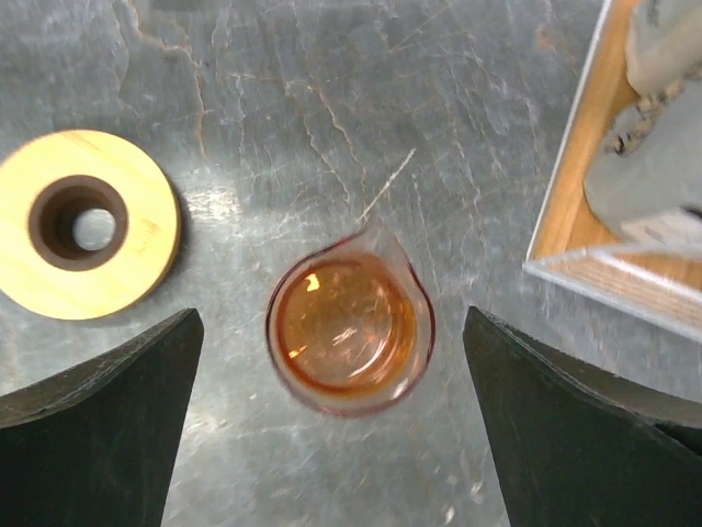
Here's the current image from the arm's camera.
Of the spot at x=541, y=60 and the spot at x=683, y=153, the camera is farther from the spot at x=541, y=60.
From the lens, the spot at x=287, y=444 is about 12.4 in away.
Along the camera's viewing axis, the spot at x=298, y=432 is 12.5 in out.
